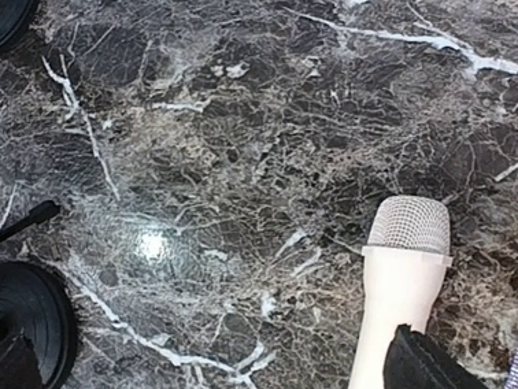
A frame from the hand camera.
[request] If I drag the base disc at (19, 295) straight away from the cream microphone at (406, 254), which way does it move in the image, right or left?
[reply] Left.
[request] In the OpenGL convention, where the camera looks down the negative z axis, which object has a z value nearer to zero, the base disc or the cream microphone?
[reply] The cream microphone.
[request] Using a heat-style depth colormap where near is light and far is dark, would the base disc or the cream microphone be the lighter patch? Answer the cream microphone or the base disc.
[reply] The cream microphone.
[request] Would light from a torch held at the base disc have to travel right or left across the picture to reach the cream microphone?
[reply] Right.
